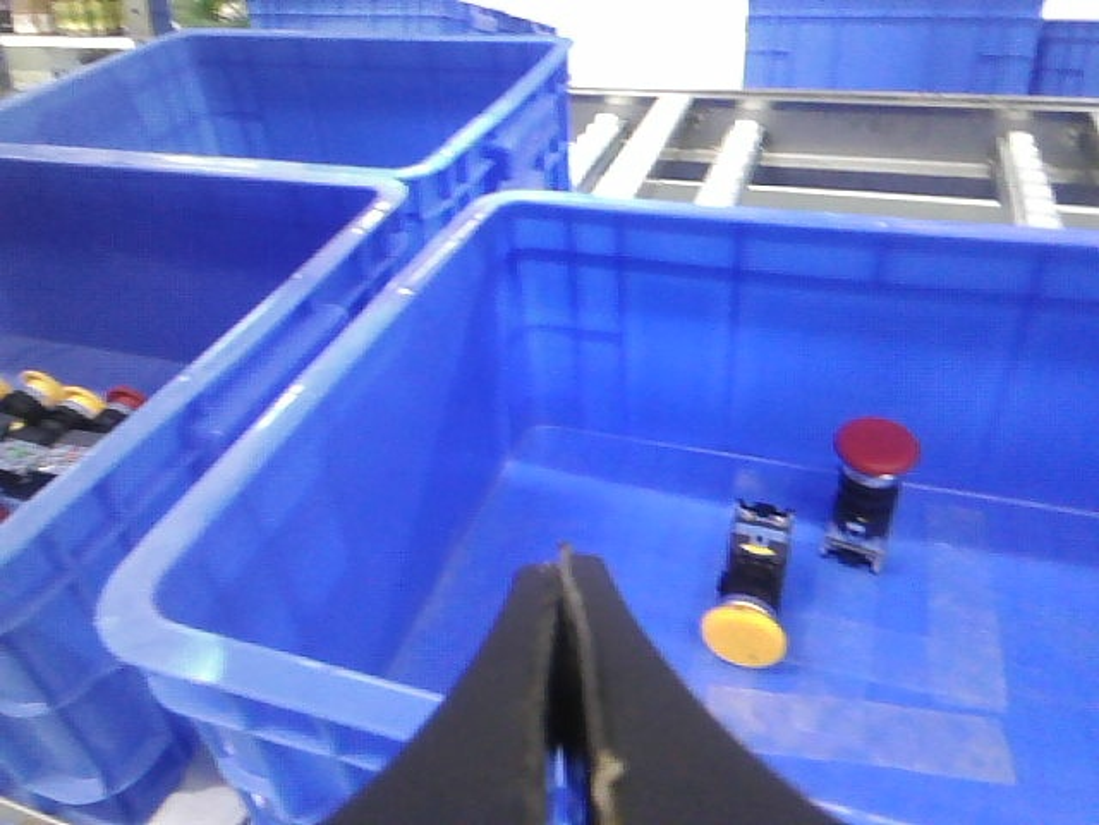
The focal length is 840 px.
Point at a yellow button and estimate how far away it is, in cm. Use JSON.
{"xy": [746, 635], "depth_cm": 39.5}
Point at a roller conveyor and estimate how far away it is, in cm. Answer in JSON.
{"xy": [826, 155], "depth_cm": 105.3}
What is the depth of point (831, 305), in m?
0.44
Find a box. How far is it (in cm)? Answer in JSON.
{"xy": [294, 662], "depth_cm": 22.5}
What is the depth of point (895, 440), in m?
0.41
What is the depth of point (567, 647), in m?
0.09
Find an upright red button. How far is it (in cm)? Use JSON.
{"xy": [876, 451], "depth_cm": 40.7}
